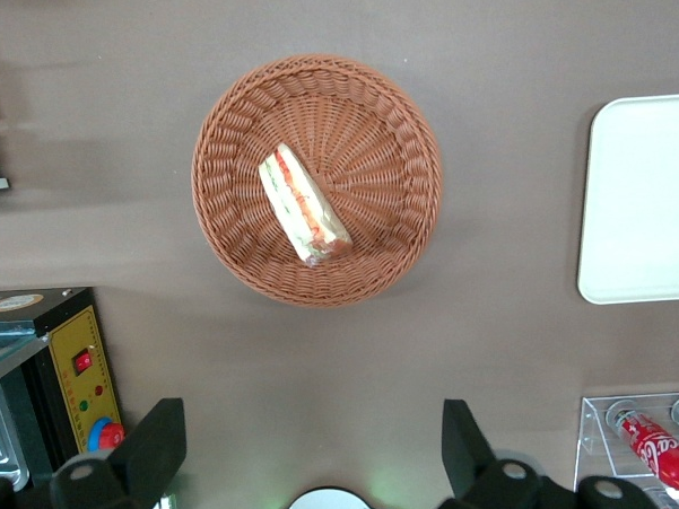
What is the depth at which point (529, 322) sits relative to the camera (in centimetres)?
60.6

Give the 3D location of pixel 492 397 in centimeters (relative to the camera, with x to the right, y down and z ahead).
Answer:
(22.6, 21.3, 63.7)

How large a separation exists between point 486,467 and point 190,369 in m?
0.602

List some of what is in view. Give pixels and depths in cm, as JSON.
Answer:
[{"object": "basket", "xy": [381, 114], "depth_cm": 52.3}, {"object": "sandwich", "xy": [303, 204], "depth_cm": 48.3}]

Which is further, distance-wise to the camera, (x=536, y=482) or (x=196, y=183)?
(x=196, y=183)

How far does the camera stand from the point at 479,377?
0.630 metres

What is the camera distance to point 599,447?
647 millimetres

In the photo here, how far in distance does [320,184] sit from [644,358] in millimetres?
523

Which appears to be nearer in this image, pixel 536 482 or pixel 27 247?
pixel 536 482

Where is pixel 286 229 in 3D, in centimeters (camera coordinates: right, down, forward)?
(-5.8, -2.7, 48.4)

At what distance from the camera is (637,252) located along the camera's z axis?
57.3 cm

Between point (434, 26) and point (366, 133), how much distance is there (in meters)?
0.146

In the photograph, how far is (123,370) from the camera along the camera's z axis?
2.108 ft

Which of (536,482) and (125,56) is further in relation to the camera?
(125,56)

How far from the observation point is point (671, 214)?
559 mm

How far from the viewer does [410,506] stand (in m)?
0.693

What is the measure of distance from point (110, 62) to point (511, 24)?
48.1 centimetres

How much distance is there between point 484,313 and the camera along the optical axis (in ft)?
1.986
